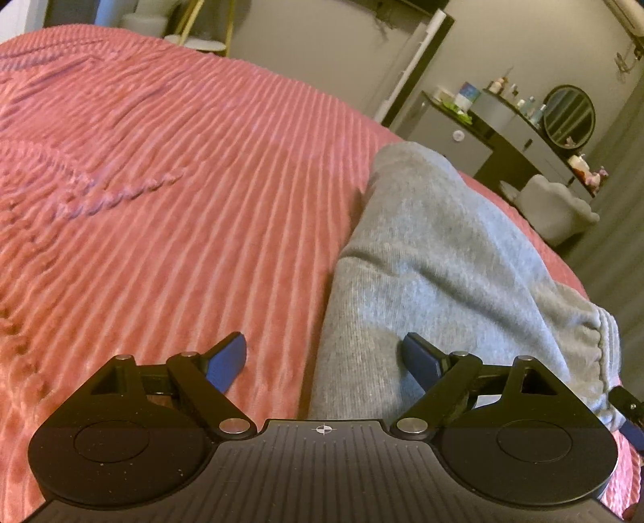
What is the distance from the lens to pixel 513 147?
1238mm

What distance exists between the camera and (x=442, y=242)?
0.20m

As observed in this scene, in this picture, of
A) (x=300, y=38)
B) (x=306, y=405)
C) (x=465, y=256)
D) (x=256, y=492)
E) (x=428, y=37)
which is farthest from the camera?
(x=300, y=38)

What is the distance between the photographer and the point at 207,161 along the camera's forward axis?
25.1 cm

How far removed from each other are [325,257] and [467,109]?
168.5 cm

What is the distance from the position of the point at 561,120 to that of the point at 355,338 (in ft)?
6.79

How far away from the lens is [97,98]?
0.769 feet

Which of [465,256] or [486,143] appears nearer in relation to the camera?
[465,256]

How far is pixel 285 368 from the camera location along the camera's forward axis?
0.17 m

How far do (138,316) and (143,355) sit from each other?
0.96 inches

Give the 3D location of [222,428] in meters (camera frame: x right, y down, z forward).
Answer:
(-0.024, 0.037, 0.060)

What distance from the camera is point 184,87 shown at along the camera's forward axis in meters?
0.33

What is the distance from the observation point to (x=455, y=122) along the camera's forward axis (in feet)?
4.05

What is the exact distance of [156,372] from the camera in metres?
0.09

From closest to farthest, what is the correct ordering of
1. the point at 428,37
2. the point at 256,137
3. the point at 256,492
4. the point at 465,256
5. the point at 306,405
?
the point at 256,492 → the point at 306,405 → the point at 465,256 → the point at 256,137 → the point at 428,37

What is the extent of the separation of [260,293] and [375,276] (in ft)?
0.24

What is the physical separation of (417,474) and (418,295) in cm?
13.8

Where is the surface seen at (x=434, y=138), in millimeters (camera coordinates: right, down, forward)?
(541, -636, 1312)

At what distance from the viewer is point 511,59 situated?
1156 millimetres

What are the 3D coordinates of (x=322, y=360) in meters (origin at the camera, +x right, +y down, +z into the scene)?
(-0.001, 0.048, 0.152)

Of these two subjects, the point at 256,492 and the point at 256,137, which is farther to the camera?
the point at 256,137

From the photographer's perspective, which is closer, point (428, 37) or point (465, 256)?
point (465, 256)
